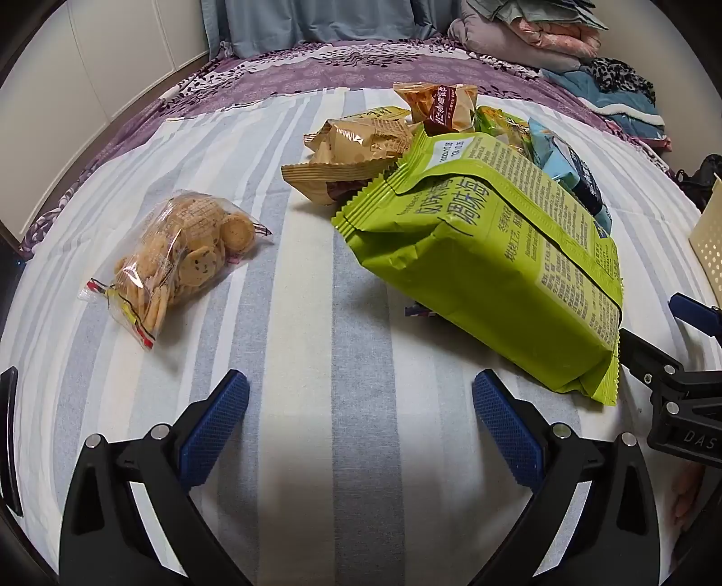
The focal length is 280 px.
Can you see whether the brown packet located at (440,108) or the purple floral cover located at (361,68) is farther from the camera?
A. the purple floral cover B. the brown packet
A
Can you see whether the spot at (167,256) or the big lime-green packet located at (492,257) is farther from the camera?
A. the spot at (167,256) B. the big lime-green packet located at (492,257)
A
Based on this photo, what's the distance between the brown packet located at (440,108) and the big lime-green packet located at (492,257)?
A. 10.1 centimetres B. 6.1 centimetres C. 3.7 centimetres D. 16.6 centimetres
D
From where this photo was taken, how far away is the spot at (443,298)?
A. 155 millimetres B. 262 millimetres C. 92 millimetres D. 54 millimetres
C
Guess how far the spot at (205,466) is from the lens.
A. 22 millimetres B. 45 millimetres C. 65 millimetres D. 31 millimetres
C
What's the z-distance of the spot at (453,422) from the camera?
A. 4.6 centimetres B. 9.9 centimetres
B
